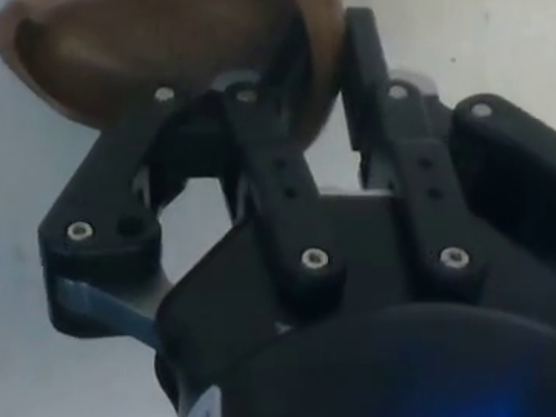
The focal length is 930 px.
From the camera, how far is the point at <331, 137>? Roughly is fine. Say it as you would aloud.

thirty-five centimetres

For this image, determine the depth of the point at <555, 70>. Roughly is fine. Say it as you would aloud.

thirty-five centimetres

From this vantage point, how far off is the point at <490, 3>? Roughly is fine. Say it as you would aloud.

thirty-two centimetres

